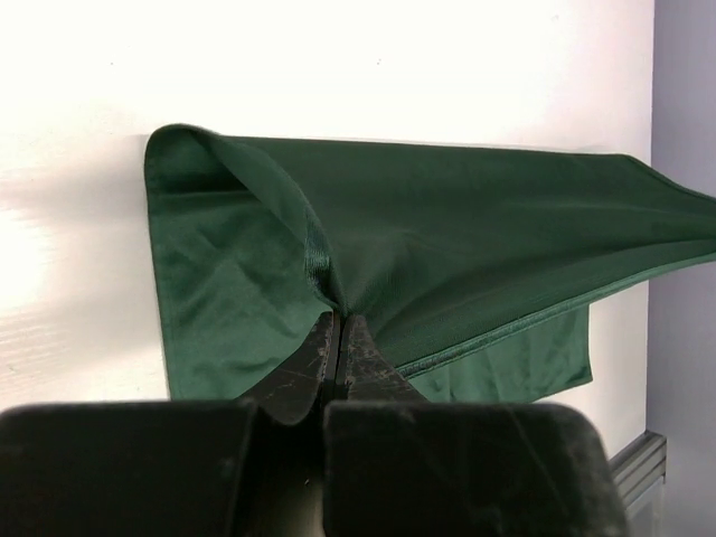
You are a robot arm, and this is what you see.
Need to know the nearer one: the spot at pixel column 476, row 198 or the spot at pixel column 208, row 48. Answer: spot at pixel column 208, row 48
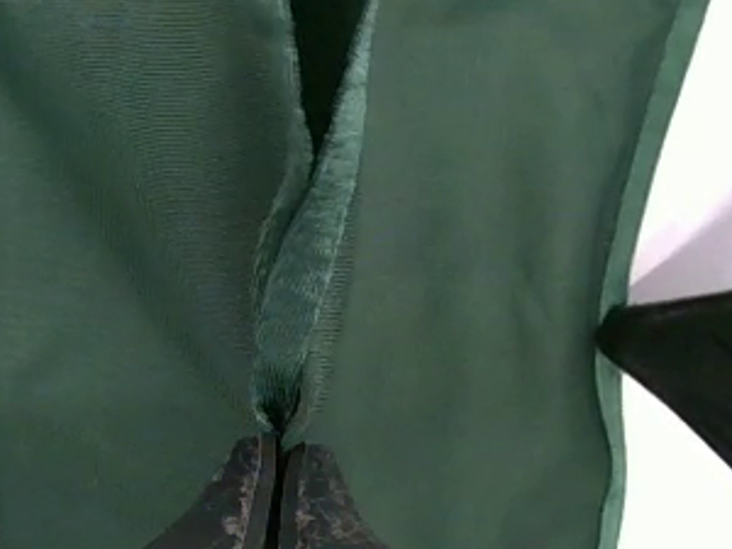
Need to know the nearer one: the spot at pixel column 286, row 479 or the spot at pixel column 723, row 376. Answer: spot at pixel column 286, row 479
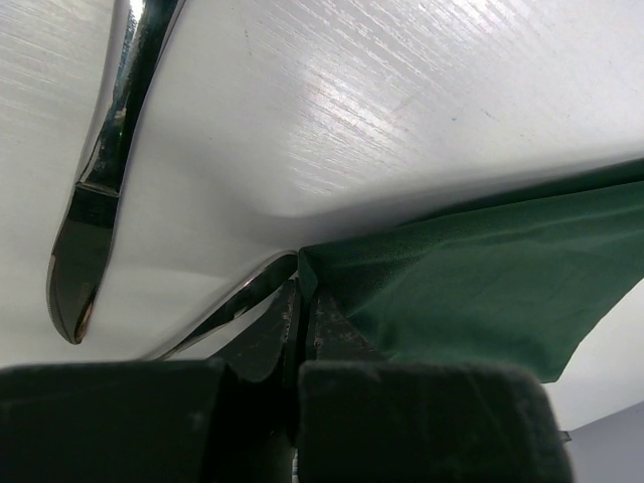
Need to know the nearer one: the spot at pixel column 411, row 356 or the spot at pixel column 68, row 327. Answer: spot at pixel column 68, row 327
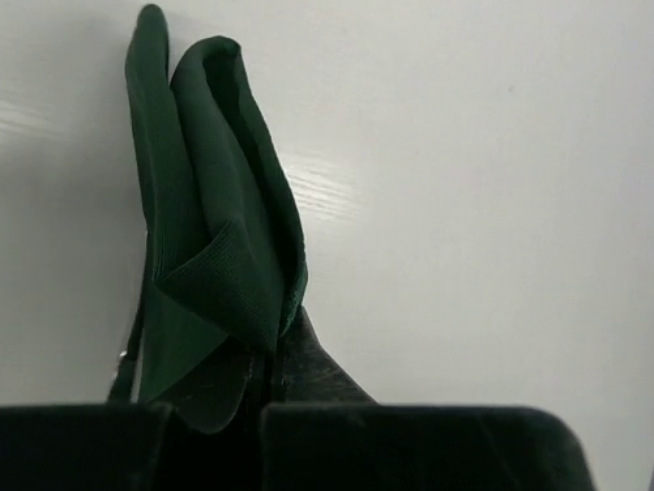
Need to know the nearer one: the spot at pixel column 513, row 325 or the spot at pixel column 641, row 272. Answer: spot at pixel column 513, row 325
